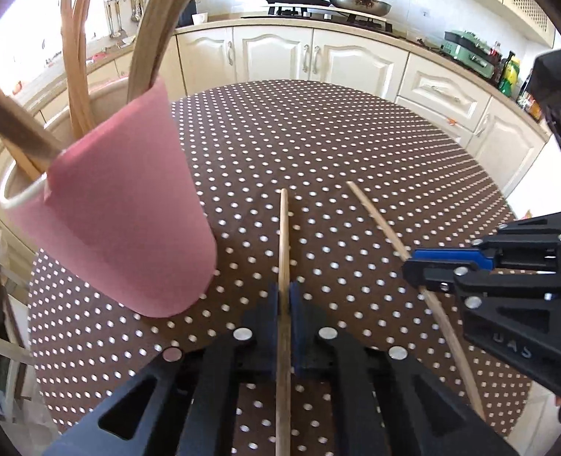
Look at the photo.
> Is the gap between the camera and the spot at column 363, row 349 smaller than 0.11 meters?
Yep.
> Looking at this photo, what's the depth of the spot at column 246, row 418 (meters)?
0.080 meters.
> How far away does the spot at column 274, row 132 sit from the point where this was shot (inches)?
8.2 inches.
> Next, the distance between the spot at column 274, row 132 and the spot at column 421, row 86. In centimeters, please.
86.9 centimeters.
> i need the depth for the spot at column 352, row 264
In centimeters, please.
13.1 centimeters.
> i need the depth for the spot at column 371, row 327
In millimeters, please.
108 millimeters.
